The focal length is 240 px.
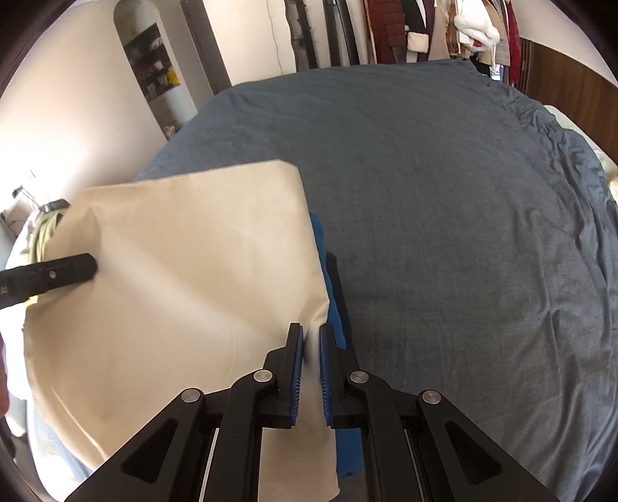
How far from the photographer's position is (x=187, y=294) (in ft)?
0.47

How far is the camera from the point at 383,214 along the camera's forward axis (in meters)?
0.32

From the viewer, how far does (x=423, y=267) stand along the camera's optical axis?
0.860ft

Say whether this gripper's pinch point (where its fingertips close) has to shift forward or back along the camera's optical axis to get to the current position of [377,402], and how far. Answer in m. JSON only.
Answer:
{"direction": "back", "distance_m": 0.067}

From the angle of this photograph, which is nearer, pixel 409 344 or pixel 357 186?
pixel 409 344

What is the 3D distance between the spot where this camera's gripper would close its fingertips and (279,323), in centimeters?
2.0

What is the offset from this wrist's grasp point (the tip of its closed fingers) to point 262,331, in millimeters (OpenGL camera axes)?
(-30, -2, -3)

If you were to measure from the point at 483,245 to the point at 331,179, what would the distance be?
0.850 ft

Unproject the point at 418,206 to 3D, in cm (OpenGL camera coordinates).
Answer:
(15.6, 8.7, -31.6)

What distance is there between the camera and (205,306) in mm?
140

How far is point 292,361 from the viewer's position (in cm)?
8.2

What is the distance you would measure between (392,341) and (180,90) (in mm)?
3260

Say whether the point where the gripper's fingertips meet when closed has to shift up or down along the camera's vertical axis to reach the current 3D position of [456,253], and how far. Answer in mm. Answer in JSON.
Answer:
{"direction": "up", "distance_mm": 52}

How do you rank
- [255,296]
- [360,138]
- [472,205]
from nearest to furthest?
[255,296] → [472,205] → [360,138]

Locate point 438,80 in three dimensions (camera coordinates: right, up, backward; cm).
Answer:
(53.0, 77.5, -65.9)

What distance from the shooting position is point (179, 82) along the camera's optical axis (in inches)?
72.73

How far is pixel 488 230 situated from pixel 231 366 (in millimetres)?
355

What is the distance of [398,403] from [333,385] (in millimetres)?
23

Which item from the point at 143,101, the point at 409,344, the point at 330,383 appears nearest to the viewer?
the point at 330,383

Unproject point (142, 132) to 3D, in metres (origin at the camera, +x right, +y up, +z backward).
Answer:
(-1.453, 1.145, -1.422)

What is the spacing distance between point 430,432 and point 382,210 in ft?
1.02

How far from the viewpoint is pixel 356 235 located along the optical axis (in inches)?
12.02

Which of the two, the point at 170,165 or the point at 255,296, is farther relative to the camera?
the point at 170,165

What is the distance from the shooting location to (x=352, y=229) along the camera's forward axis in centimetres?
31.1

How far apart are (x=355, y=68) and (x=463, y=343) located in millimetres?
1195

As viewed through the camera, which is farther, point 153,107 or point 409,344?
point 153,107

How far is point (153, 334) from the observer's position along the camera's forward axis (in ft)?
0.43
